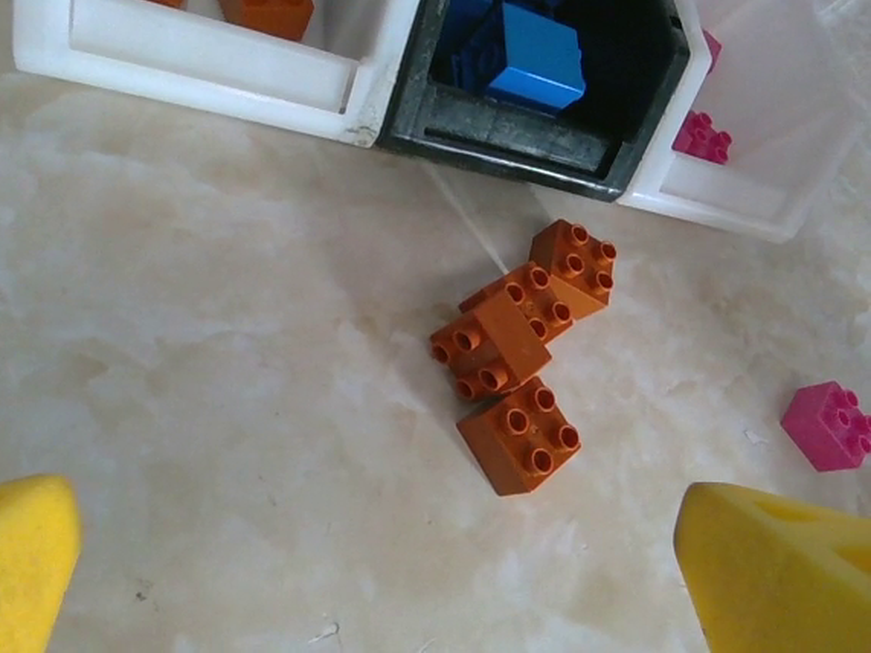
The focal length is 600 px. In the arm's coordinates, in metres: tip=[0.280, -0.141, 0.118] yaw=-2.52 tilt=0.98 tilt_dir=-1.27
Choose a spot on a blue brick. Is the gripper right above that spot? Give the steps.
Blue brick: at (523, 58)
Spot straight below the gripper: (225, 543)
Gap right in the picture: about 0.083 m
Gap up in the picture: about 0.176 m
Picture right, in the arm's axes = (cos(yaw), sin(yaw)) = (cos(-2.52), sin(-2.52)) = (-0.813, -0.582)
Picture up, in the arm's axes = (-sin(yaw), cos(yaw)) = (0.582, -0.813)
Move = gap right * picture right + gap up * picture up = 0.083 * (-0.813, -0.582) + 0.176 * (0.582, -0.813) = (0.035, -0.191) m
New position = tip + move = (0.280, -0.141) + (0.035, -0.191) = (0.315, -0.332) m
Distance to move = sqrt(0.035^2 + (-0.191)^2) = 0.194 m
Lined up (within 0.02 m)? 0.194 >= 0.02, so no
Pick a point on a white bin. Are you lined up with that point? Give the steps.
White bin: at (324, 84)
Spot straight below the gripper: (225, 543)
Gap right in the picture: about 0.008 m
Gap up in the picture: about 0.147 m
Picture right, in the arm's axes = (cos(yaw), sin(yaw)) = (cos(-2.52), sin(-2.52)) = (-0.813, -0.582)
Picture up, in the arm's axes = (-sin(yaw), cos(yaw)) = (0.582, -0.813)
Move = gap right * picture right + gap up * picture up = 0.008 * (-0.813, -0.582) + 0.147 * (0.582, -0.813) = (0.079, -0.124) m
New position = tip + move = (0.280, -0.141) + (0.079, -0.124) = (0.359, -0.265) m
Distance to move = sqrt(0.079^2 + (-0.124)^2) = 0.147 m
Lined up (within 0.02 m)? 0.147 >= 0.02, so no
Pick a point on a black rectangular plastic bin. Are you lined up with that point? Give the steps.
Black rectangular plastic bin: at (584, 150)
Spot straight below the gripper: (225, 543)
Gap right in the picture: about 0.125 m
Gap up in the picture: about 0.158 m
Picture right, in the arm's axes = (cos(yaw), sin(yaw)) = (cos(-2.52), sin(-2.52)) = (-0.813, -0.582)
Picture up, in the arm's axes = (-sin(yaw), cos(yaw)) = (0.582, -0.813)
Move = gap right * picture right + gap up * picture up = 0.125 * (-0.813, -0.582) + 0.158 * (0.582, -0.813) = (-0.010, -0.201) m
New position = tip + move = (0.280, -0.141) + (-0.010, -0.201) = (0.270, -0.342) m
Distance to move = sqrt((-0.010)^2 + (-0.201)^2) = 0.201 m
Lined up (within 0.02 m)? 0.201 >= 0.02, so no
